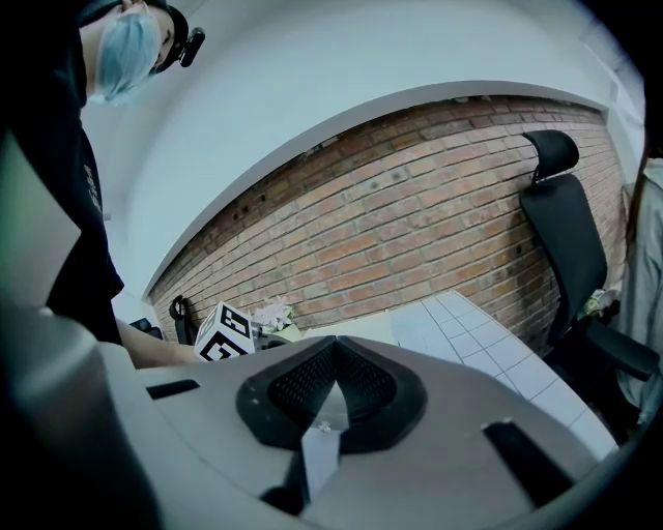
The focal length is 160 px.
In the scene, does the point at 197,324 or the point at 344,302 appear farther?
the point at 197,324

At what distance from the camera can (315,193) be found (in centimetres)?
58.3

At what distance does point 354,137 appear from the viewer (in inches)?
20.00

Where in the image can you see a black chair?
[565,229]

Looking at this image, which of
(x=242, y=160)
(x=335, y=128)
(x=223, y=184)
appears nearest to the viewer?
(x=335, y=128)

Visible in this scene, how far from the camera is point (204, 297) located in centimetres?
88.6

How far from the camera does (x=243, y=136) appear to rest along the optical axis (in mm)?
482

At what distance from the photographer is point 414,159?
467mm

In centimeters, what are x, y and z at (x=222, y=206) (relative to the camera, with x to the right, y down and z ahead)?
(-54.2, -27.0, 64.4)

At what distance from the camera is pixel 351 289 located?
59.6 centimetres

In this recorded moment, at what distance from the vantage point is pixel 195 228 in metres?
0.692

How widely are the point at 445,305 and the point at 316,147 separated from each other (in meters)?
0.749

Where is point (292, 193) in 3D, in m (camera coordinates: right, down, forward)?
(-0.171, -0.287, 0.609)

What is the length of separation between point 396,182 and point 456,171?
9.21 inches

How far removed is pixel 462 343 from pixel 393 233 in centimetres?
39.1

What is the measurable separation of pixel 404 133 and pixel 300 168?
0.430 meters

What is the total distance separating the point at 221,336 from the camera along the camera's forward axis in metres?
0.165

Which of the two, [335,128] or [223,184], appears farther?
[223,184]
